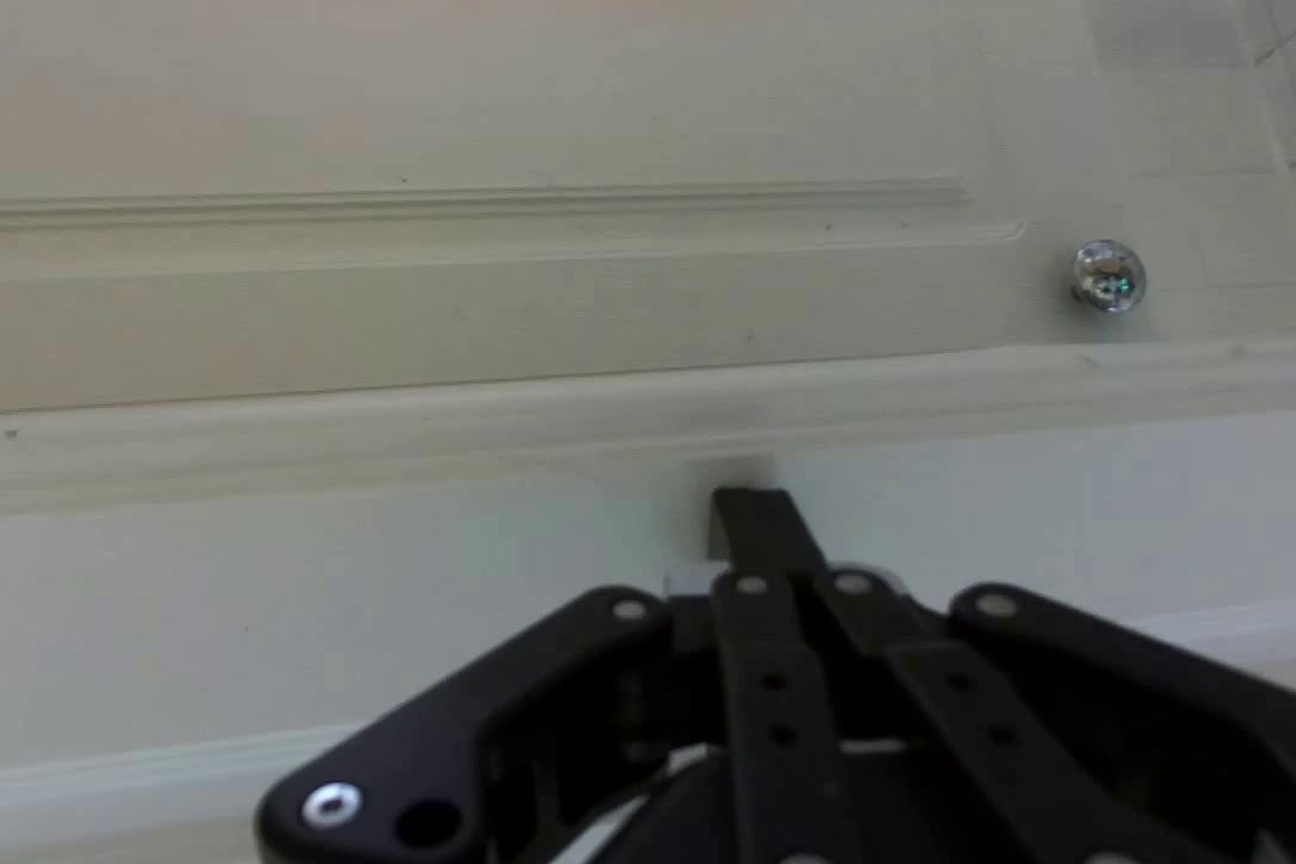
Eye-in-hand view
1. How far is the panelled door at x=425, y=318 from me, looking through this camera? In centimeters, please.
31.3cm.
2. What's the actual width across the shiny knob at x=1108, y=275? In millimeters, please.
29mm.
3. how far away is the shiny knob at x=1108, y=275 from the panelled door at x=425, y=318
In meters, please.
0.272m.
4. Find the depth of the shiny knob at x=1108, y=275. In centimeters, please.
35.6cm.
